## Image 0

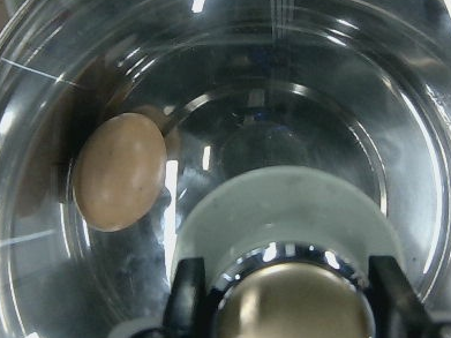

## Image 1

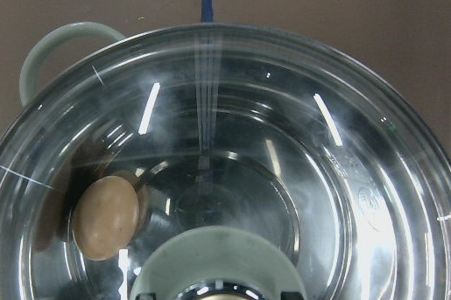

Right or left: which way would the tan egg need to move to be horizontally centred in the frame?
right
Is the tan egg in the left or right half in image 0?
left
